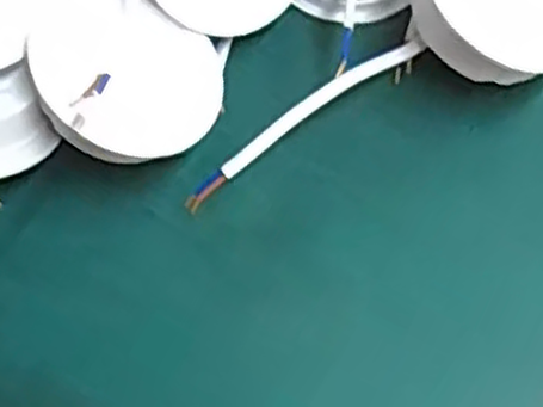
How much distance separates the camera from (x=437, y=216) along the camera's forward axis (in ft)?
1.091

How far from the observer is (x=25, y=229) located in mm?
351

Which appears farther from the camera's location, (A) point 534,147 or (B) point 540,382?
(A) point 534,147

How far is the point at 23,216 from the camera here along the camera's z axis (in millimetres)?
353

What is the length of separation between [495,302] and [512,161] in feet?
0.185

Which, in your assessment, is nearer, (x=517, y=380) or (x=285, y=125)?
(x=517, y=380)

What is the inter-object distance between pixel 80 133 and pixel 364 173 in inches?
4.11

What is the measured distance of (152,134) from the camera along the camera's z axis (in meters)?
0.334

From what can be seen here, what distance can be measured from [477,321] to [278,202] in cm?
8.6

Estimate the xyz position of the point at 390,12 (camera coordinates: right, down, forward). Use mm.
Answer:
(50, -79, 382)

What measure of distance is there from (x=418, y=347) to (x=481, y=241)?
4.6 cm

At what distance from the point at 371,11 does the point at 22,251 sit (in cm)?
17.1

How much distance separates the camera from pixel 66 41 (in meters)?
0.333

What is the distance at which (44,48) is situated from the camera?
1.079 feet

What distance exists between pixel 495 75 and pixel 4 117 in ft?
0.598

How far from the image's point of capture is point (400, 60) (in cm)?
35.8

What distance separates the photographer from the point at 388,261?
32.9 cm

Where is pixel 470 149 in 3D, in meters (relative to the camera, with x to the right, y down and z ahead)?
(0.076, -0.020, 0.343)

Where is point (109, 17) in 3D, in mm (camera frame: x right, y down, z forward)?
(-60, -68, 341)

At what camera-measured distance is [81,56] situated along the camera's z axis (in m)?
0.335
